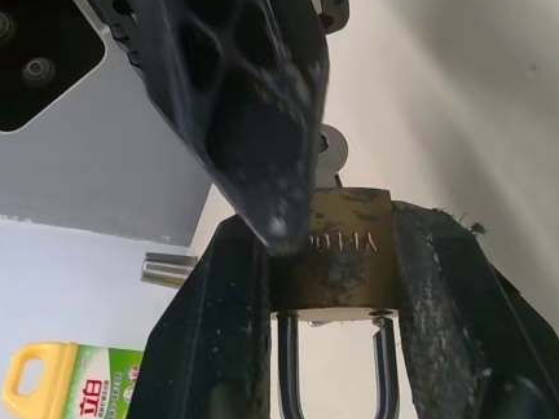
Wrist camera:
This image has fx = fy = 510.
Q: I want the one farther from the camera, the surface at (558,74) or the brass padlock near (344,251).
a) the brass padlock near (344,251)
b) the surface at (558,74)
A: b
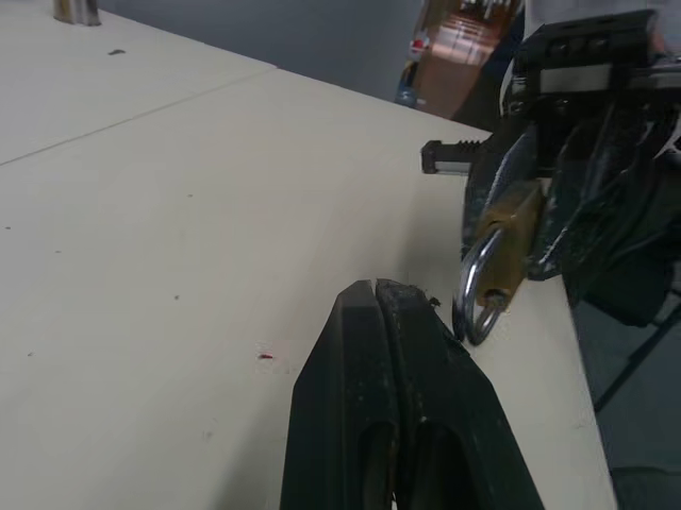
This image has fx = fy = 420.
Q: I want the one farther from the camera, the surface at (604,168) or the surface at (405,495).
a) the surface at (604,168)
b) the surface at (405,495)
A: a
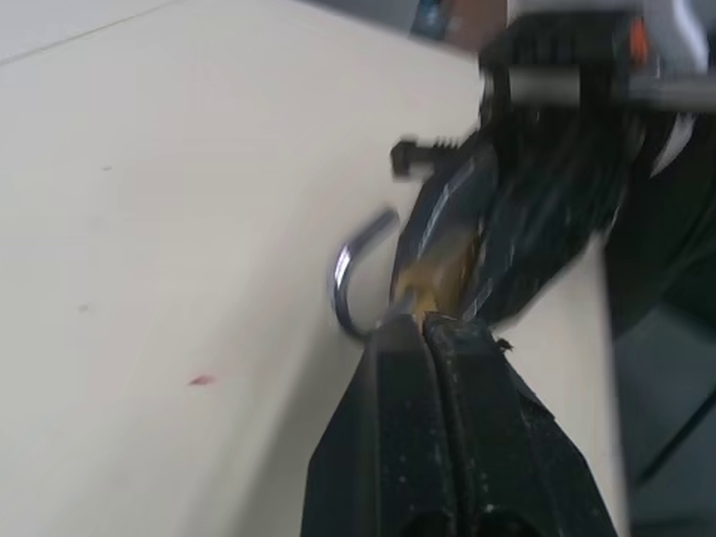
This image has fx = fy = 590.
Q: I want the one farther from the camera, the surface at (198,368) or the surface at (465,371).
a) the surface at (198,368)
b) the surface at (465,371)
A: a
